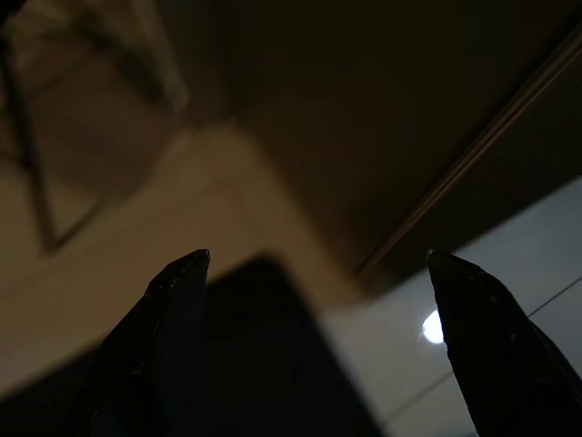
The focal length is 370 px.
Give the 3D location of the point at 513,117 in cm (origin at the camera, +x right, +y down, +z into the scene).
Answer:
(13.8, -6.2, 22.5)

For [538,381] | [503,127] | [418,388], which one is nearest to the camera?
[538,381]

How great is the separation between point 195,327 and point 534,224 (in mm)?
873

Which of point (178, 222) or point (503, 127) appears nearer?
point (503, 127)

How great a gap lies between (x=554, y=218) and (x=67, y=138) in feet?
3.47

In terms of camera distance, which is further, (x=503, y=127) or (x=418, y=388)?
(x=418, y=388)

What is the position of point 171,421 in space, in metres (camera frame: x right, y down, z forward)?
(-0.023, 0.040, 0.070)

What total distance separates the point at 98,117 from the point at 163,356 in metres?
0.84

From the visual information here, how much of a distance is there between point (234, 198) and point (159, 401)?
699 mm

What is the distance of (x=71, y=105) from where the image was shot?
78.3 cm

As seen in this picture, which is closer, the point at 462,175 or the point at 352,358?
the point at 462,175

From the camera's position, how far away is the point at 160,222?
0.73 m

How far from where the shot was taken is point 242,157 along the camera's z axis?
78.3 centimetres

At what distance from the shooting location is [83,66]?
809mm

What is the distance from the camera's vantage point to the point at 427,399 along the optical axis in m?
0.61

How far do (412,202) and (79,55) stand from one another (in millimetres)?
822

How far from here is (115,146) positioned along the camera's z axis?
766mm

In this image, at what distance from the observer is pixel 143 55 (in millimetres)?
825

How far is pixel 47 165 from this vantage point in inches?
29.25

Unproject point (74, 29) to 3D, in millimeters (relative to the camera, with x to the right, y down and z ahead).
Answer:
(-501, -432, 833)

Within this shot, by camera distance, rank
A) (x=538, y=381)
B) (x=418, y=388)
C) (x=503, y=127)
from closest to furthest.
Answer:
1. (x=538, y=381)
2. (x=503, y=127)
3. (x=418, y=388)

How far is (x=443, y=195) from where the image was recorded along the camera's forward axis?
340 mm

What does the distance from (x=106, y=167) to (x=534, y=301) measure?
89.7 centimetres
